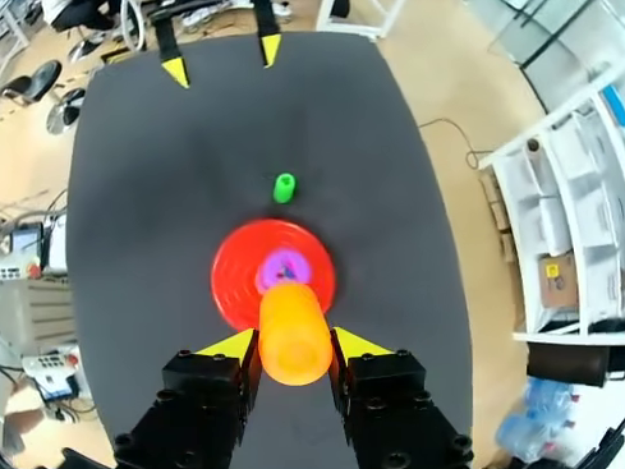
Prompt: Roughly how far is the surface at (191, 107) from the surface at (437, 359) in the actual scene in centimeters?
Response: 61.8 centimeters

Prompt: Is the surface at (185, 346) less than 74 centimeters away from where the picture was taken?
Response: yes

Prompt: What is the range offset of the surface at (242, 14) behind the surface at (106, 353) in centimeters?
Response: 110.0 centimeters

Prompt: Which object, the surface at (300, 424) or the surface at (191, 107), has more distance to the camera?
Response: the surface at (191, 107)

